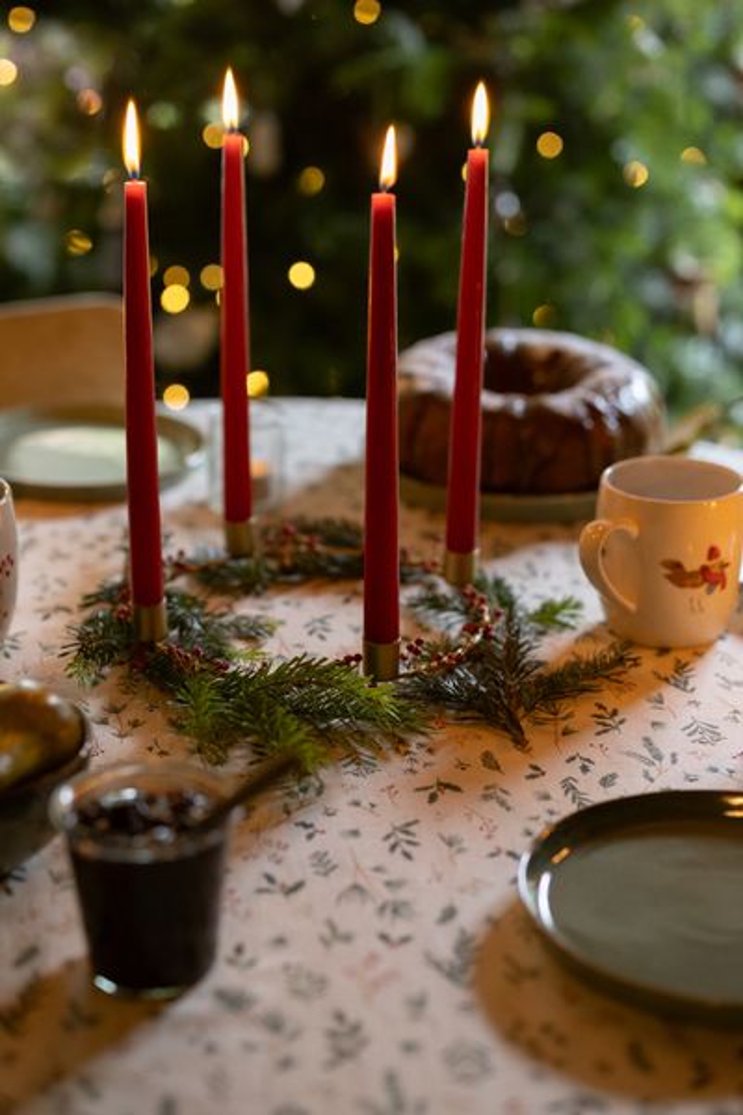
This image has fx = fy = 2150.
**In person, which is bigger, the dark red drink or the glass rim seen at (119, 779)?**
the dark red drink

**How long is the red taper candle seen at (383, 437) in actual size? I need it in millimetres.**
287 millimetres

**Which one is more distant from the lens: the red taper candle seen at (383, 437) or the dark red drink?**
the red taper candle

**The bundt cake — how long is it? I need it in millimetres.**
178 millimetres

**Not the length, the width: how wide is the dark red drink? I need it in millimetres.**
65 millimetres

